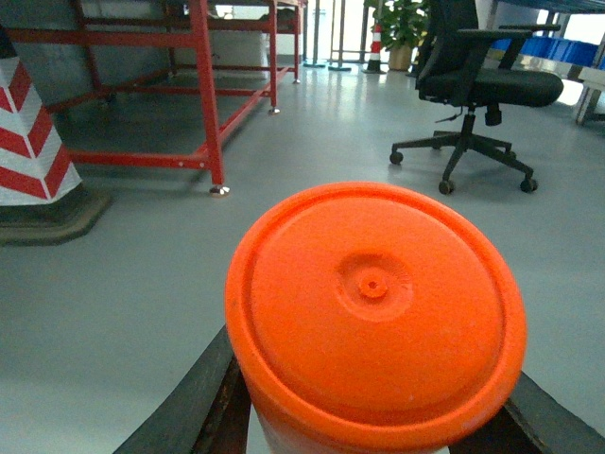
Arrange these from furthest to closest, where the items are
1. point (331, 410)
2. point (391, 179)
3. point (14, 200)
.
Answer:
point (391, 179) > point (14, 200) > point (331, 410)

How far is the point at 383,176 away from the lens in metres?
1.735

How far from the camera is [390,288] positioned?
0.208 feet

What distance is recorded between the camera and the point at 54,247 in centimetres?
115.7

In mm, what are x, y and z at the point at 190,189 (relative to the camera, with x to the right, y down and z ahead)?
(-484, -186, 1545)

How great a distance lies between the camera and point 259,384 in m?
0.060

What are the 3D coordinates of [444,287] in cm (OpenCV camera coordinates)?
(2.2, 0.9, 6.3)

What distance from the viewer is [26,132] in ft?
3.633

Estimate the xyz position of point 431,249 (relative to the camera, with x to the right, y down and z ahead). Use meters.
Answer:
(0.021, 0.002, 0.065)

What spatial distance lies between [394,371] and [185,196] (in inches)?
59.99

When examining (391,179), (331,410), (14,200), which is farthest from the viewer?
(391,179)

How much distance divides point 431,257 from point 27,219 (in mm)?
1456

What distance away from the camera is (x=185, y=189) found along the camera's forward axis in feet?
5.065

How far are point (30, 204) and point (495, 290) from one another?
4.715ft

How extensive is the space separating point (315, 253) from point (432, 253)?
20 mm

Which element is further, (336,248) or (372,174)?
(372,174)

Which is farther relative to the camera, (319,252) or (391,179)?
(391,179)

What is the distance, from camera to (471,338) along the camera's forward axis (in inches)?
2.40

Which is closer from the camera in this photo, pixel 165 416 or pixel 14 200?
pixel 165 416

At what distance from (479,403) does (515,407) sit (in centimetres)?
1.2

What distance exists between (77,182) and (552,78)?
190.0 centimetres

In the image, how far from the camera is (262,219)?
0.068 meters

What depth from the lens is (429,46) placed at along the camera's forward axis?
1.639 metres
